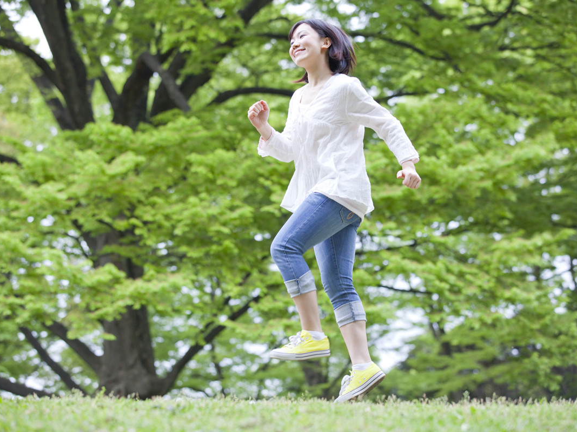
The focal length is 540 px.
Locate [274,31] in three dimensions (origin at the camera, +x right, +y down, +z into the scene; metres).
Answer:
(-0.27, -3.53, 10.37)

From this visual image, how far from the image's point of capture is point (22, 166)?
815 cm

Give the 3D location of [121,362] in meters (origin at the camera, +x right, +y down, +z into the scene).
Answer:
(-2.86, 2.51, 9.29)

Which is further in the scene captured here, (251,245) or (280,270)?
(251,245)

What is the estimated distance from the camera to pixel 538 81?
9.57 metres

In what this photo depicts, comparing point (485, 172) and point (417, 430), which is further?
point (485, 172)

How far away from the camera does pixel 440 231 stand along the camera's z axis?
9643 millimetres

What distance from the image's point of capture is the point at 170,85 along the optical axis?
27.2ft

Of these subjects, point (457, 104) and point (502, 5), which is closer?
point (457, 104)

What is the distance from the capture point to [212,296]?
11009 mm

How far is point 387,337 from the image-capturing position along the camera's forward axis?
15.7m

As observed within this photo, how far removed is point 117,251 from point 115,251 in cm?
4

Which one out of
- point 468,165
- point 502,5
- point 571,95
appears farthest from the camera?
point 502,5

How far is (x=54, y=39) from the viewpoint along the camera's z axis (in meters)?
8.92

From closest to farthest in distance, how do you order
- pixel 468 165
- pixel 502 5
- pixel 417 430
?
pixel 417 430
pixel 468 165
pixel 502 5

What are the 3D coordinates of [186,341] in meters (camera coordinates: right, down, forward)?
(-2.64, 3.25, 14.01)

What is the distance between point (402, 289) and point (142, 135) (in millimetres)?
5038

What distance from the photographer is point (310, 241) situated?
9.72ft

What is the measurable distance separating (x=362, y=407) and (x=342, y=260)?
0.80m

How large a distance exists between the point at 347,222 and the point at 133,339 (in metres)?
7.34

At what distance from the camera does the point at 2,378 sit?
910cm

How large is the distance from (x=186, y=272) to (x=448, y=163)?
4258 mm

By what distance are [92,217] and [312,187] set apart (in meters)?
5.90
